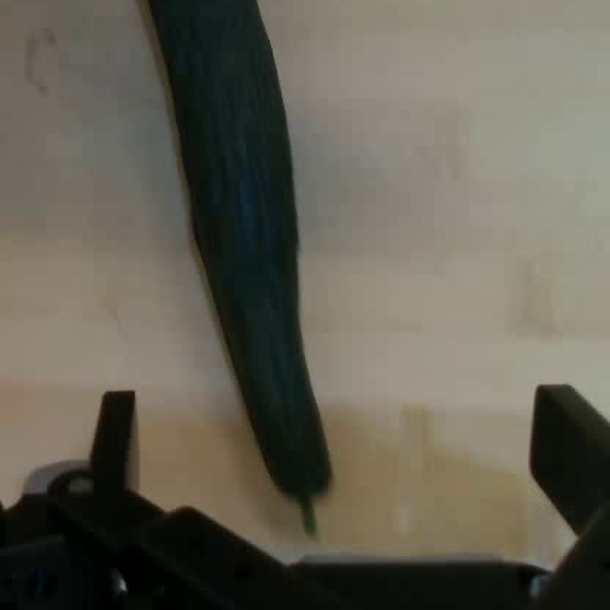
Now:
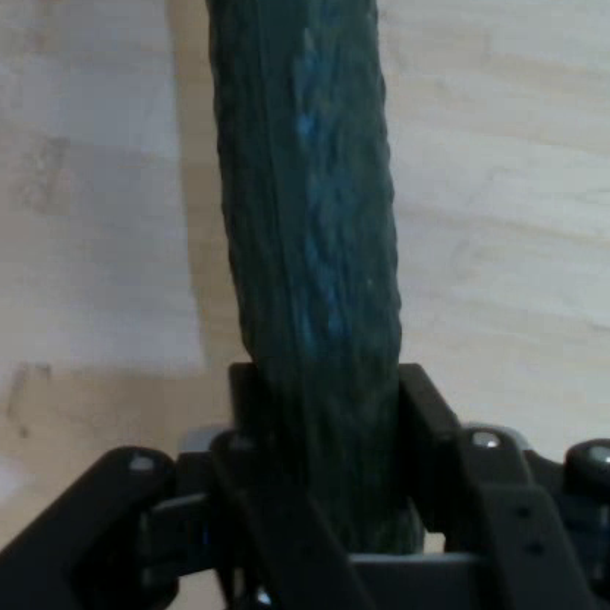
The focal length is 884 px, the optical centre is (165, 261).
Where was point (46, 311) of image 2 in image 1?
out of view
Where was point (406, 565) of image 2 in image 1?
on the gripper
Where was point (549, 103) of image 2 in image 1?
out of view
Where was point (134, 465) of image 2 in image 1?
on the gripper
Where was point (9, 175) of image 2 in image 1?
out of view
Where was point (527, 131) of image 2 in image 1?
out of view
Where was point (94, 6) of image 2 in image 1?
out of view
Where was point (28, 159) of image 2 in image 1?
out of view
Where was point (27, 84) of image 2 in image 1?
out of view
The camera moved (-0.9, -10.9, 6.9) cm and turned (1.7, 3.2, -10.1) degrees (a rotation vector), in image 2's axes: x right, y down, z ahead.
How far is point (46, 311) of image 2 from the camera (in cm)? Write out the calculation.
Match in image 1: out of view, so can't triangulate
Estimated depth ≈ 24.5 cm
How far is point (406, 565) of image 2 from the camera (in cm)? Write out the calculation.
Match in image 1: it moves with the camera, so can't triangulate
Estimated depth ≈ 10.8 cm
